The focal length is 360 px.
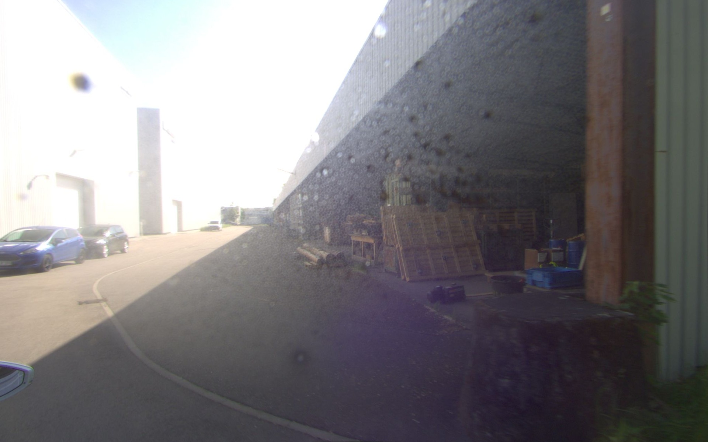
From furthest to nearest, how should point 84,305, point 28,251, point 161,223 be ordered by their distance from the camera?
1. point 161,223
2. point 28,251
3. point 84,305

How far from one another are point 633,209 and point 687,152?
586 millimetres

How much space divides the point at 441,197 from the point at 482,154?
31.2 ft

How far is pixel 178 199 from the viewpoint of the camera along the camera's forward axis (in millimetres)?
51046

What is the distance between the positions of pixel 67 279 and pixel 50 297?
2.85m

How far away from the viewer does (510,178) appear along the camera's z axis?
39.6 ft

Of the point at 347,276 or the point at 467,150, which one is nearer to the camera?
the point at 347,276

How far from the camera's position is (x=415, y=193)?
10.5 m

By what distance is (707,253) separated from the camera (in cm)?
295

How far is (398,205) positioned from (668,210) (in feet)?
31.4

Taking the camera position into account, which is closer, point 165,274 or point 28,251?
point 165,274

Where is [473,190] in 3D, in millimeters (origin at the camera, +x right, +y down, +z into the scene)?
(3680, -1112, 11191)

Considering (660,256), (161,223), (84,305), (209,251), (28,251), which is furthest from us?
(161,223)

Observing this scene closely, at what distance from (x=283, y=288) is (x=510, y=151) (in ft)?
51.6

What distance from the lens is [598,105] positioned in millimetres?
2846

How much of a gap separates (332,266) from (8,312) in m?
7.03

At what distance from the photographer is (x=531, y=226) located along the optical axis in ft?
37.6

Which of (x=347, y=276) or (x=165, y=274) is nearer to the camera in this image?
(x=347, y=276)

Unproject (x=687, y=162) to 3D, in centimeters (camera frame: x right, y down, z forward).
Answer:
(262, -49, 284)

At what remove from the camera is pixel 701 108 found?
2.86 m

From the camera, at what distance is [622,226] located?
8.87 feet

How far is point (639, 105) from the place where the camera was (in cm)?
284

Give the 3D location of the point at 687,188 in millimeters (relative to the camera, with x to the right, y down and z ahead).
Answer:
(2633, -296, 2859)
